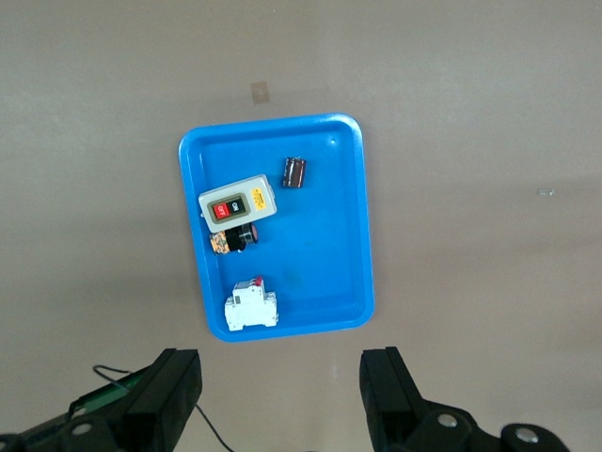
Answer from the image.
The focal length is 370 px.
> Let's figure out how wide the white terminal block at (245, 201) is. Use centimetres.
Roughly 5.8 cm.
> Let's figure out how wide the blue tray is. Use centimetres.
Roughly 26.2 cm.
> How much does the white terminal block at (245, 201) measure along its longest side? Use centimetres.
That's around 10.3 cm.
> Which is farther out, the blue tray or the red button?
The more distant is the blue tray.
